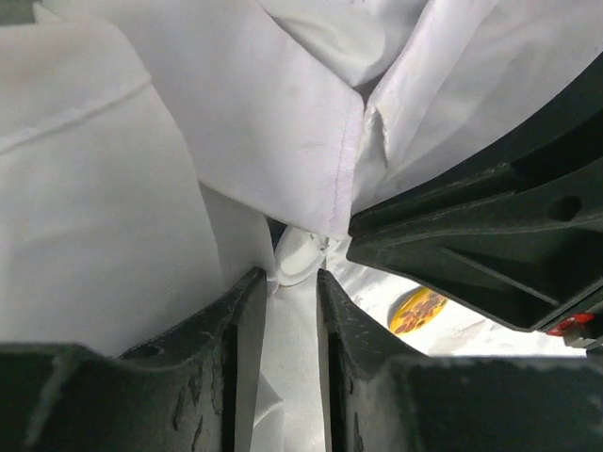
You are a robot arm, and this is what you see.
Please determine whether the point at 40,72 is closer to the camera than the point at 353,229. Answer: yes
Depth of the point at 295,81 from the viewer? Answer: approximately 122 mm
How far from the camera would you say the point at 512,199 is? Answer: approximately 132 mm
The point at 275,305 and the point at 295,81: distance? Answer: approximately 90 mm
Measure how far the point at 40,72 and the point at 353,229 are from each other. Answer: approximately 115 mm
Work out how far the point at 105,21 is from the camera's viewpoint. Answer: approximately 102 mm
